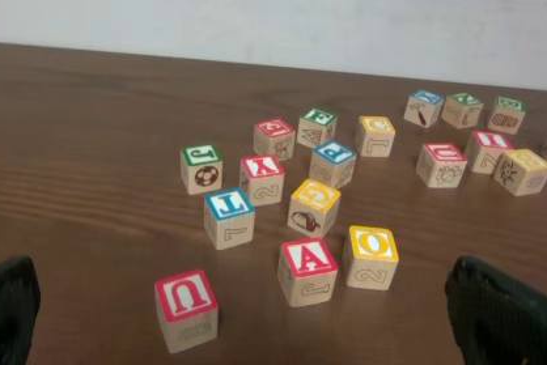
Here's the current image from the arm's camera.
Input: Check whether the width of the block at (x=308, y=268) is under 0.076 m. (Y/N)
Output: Y
